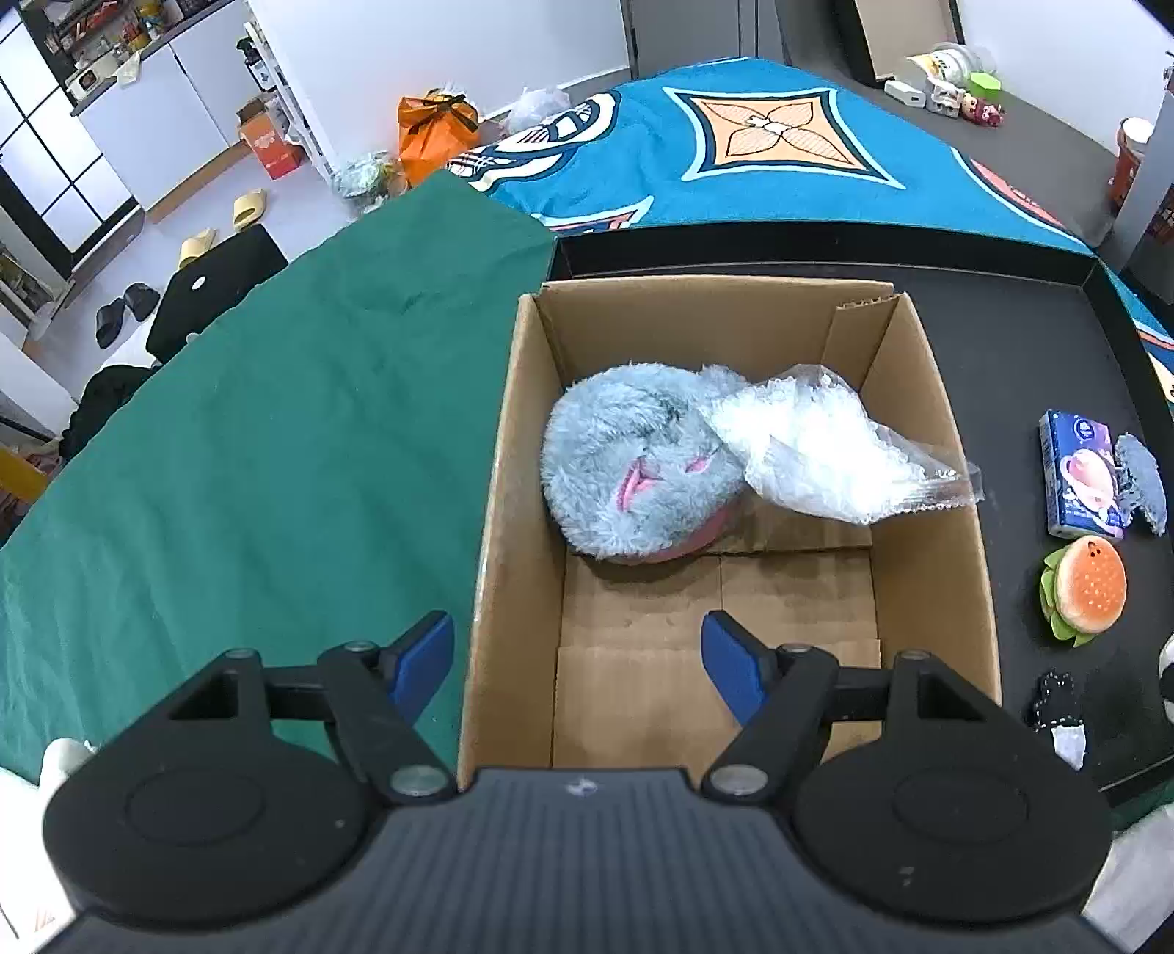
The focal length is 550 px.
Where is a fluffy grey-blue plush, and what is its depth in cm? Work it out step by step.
Pixel: (633, 468)
Endpoints: (640, 557), (645, 364)
Apparent size = sqrt((645 - 640)^2 + (557 - 364)^2) = 193 px
Actual size ≈ 7.4 cm
Depth = focal length * actual size / apparent size = 550 * 7.4 / 193 = 21.1 cm
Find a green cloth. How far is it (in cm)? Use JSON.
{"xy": [287, 494], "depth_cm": 31.6}
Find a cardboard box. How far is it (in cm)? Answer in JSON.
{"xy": [279, 157], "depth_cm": 141.5}
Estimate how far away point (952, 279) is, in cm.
28.8
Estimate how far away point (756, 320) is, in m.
0.205
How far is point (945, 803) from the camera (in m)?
0.047
